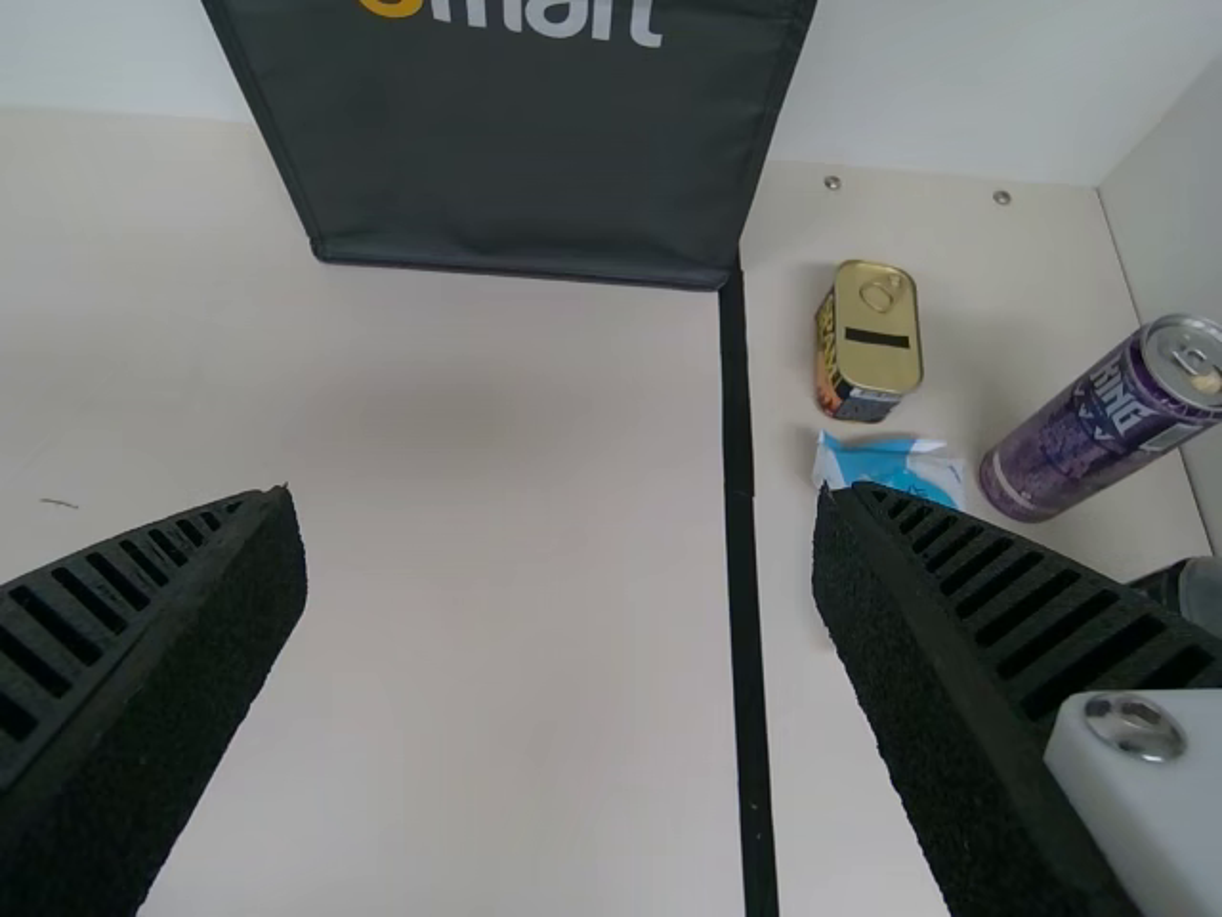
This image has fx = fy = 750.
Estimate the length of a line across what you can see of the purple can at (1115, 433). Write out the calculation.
Real size ≈ 5.7 cm
Edge pixels: (1082, 376), (1137, 469)
Size in the image = √((1137 − 1082)² + (469 − 376)²) = 108 px
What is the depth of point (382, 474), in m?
0.462
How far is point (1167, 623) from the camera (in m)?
0.073
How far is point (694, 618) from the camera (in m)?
0.438
